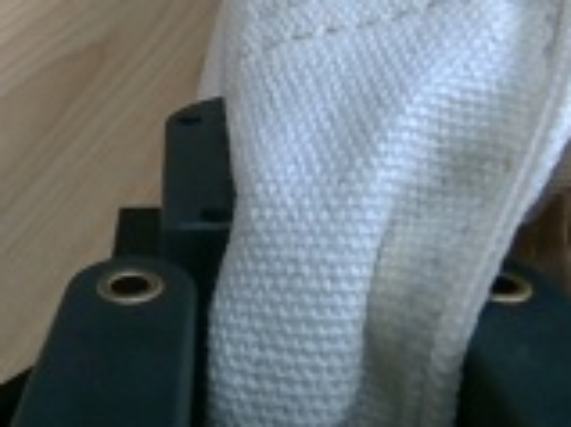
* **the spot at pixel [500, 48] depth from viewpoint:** 0.09 m
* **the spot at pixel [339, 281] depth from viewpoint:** 0.08 m
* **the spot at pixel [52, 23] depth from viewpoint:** 0.21 m
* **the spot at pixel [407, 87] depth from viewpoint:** 0.09 m
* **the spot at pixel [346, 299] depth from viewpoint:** 0.08 m
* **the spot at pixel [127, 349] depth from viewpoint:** 0.07 m
